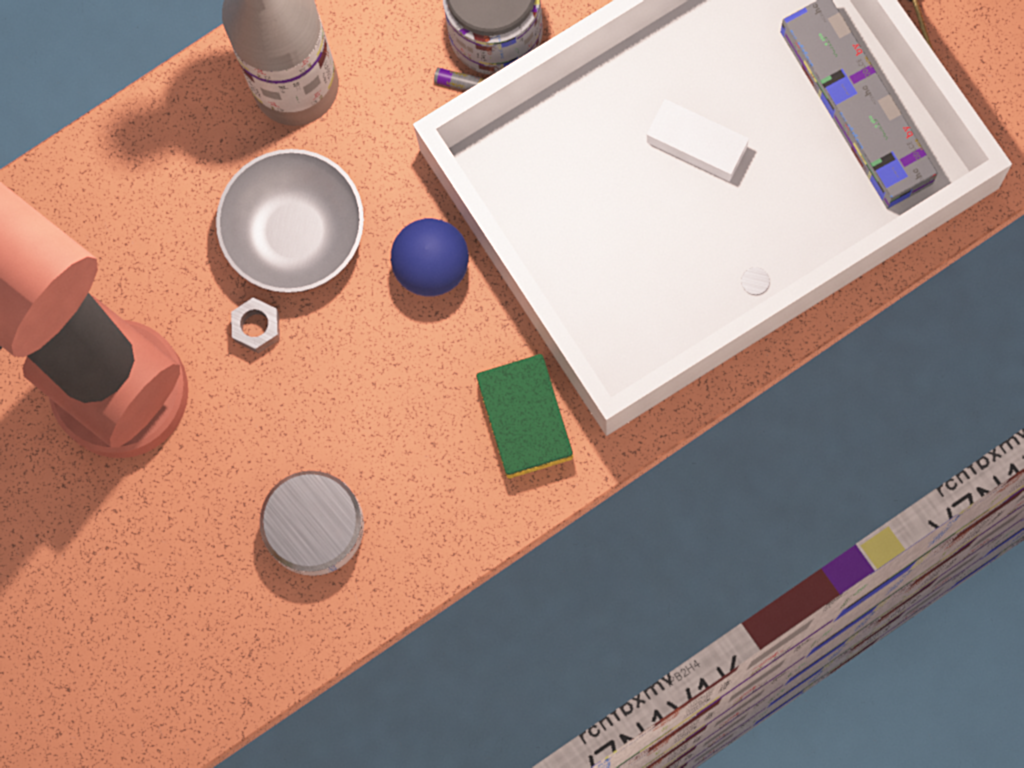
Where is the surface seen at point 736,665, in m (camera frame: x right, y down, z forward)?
(0.136, 0.170, 1.581)

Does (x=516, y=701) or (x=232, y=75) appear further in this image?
(x=516, y=701)

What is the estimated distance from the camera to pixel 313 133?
227.9 cm

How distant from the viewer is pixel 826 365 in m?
3.036

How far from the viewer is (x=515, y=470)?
86.20 inches

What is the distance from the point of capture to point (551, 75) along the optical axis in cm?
225.3

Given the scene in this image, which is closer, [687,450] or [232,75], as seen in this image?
[232,75]

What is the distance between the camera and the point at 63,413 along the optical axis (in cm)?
220.2

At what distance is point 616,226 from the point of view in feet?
7.382

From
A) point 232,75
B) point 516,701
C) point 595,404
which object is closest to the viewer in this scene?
point 595,404

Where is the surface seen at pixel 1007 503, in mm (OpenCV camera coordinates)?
(358, 86, 1891)

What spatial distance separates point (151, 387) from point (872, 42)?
692 mm

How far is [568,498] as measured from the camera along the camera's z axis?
2208 mm

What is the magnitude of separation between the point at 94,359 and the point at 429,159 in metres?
0.391

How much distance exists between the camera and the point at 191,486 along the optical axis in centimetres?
222.1

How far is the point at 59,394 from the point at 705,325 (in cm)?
54.5

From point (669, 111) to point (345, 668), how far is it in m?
0.548
